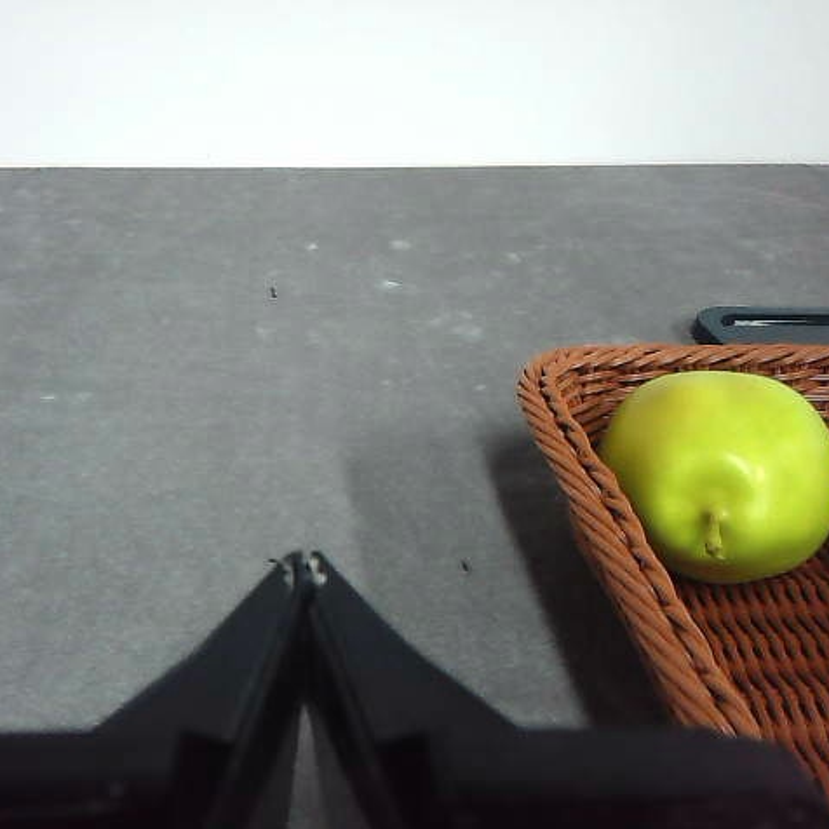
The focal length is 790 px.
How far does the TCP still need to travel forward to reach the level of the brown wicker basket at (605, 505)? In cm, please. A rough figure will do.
9cm
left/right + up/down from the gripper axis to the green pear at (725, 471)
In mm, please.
124mm to the right, then 24mm down
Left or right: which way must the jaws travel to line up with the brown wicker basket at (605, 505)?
Right
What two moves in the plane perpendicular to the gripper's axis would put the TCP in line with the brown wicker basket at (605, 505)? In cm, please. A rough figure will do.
9cm to the right, then 3cm down
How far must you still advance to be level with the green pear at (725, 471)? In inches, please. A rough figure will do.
4in
